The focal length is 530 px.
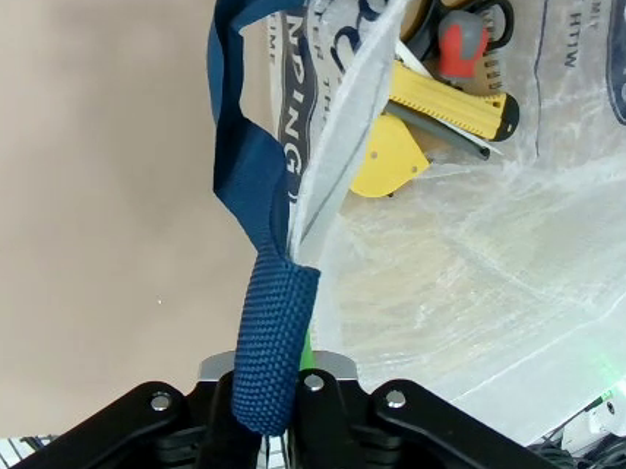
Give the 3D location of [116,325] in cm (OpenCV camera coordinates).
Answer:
(-15.3, 7.3, 39.3)

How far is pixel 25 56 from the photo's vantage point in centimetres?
30.9

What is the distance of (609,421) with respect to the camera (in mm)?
711

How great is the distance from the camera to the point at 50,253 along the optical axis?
361 millimetres

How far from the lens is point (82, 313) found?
0.384 m

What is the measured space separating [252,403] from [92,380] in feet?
1.186

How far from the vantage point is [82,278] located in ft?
1.227

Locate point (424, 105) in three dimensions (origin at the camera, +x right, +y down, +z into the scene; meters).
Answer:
(0.075, -0.085, 0.342)

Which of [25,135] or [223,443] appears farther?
[25,135]

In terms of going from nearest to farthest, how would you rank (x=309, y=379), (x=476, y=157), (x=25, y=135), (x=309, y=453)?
(x=309, y=453) < (x=309, y=379) < (x=25, y=135) < (x=476, y=157)

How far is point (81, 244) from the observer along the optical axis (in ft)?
1.196

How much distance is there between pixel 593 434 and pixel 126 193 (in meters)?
0.814

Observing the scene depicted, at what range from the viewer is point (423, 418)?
0.103 m

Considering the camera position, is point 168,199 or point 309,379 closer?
point 309,379

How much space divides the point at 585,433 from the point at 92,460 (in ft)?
2.900

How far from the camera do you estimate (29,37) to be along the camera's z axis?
0.305 meters

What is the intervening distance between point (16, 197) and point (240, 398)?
316 mm
